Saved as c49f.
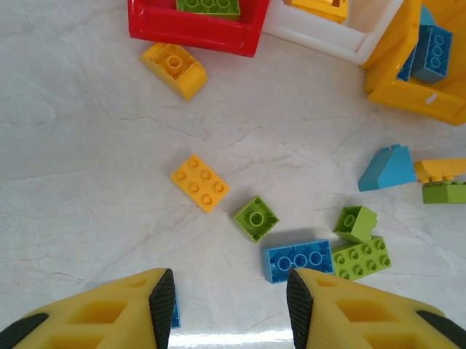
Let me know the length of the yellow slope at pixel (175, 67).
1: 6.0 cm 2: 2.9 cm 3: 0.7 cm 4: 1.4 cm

1: 6.0 cm

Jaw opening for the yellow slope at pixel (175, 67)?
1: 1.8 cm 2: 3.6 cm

2: 3.6 cm

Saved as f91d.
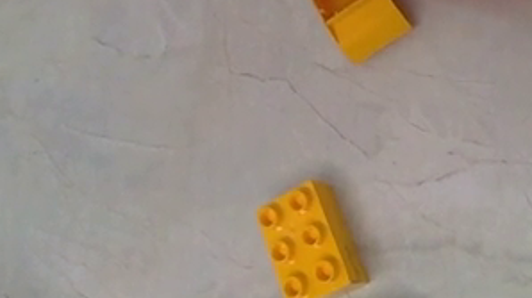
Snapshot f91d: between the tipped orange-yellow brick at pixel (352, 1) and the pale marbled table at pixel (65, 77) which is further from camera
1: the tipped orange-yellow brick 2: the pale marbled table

2: the pale marbled table

